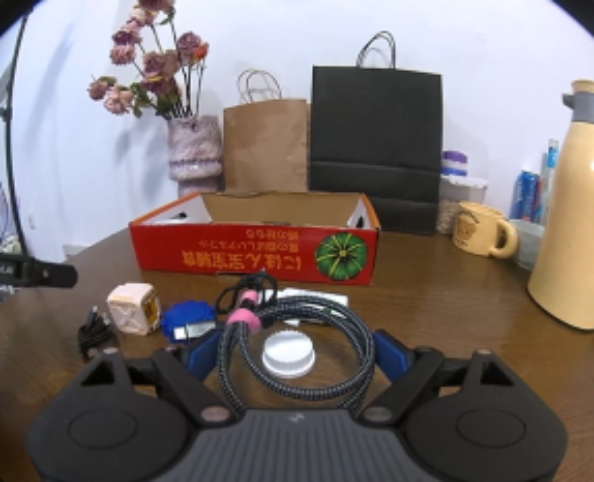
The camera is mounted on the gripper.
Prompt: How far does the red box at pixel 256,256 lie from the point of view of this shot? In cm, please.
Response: 32 centimeters.

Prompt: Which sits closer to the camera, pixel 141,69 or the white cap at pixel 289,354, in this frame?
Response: The white cap at pixel 289,354.

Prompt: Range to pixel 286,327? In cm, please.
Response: 25 centimeters.

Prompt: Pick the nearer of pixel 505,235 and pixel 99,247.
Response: Pixel 505,235.

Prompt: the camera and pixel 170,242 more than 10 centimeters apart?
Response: Yes.

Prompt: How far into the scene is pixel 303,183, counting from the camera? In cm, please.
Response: 57 centimeters.

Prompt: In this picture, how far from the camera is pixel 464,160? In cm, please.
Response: 44 centimeters.

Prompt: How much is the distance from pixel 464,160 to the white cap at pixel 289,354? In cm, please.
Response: 50 centimeters.

